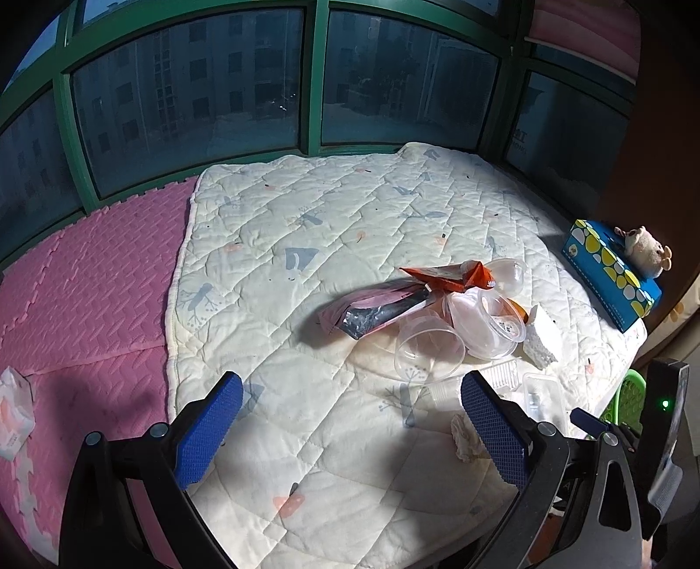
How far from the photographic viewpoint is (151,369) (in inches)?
8.57

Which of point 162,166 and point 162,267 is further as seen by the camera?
point 162,166

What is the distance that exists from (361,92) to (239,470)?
747mm

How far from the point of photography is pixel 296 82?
0.461 m

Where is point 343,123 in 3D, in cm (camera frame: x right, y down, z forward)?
(-1.4, -44.4, 58.3)

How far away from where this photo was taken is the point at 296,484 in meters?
0.173

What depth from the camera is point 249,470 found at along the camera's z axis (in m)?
0.174

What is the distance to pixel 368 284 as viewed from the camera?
0.320 m

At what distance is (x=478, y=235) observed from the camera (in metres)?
0.418

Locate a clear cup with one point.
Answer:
[426, 350]

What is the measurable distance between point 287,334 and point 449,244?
0.906 feet

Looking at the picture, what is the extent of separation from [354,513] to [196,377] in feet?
0.603

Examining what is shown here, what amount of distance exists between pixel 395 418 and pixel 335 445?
58mm

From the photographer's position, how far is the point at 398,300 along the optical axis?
0.241 m

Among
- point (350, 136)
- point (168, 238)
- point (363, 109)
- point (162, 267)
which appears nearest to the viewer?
point (162, 267)

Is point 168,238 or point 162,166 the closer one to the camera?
point 168,238

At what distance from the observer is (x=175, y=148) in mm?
465

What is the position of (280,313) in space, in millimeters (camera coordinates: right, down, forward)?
(-73, 16, 282)

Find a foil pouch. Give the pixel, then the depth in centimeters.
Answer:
[376, 310], 23.4 centimeters
